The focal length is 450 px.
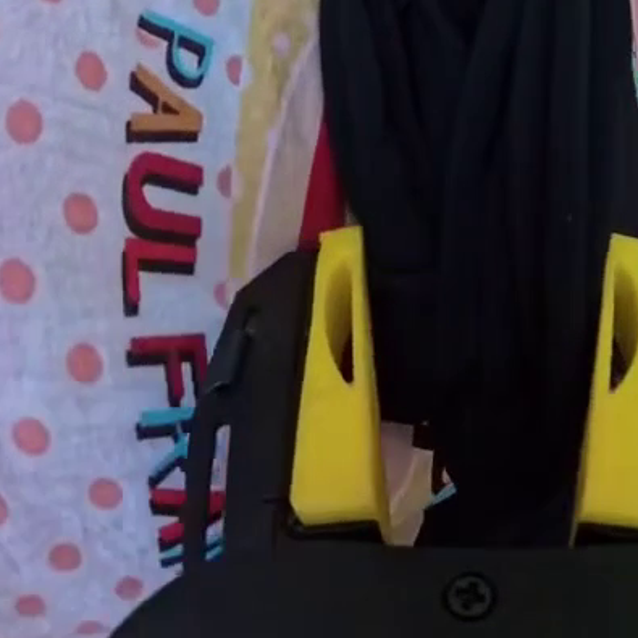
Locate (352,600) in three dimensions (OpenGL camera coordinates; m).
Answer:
(0.002, -0.036, -0.054)

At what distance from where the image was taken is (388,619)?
0.167ft

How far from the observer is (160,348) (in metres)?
0.114

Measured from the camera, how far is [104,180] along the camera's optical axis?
0.098 m

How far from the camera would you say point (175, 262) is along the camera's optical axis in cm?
11.4

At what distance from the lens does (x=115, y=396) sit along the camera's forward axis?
0.346 feet

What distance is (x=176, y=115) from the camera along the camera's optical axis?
0.357ft

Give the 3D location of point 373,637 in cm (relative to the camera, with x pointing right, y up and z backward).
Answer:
(0.3, -3.9, -5.0)

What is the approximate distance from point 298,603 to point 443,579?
1.9 centimetres

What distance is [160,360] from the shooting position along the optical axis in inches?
4.47

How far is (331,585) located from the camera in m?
0.056

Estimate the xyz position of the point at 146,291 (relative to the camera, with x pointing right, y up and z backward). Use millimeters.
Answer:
(-42, 5, -110)

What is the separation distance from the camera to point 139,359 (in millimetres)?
109
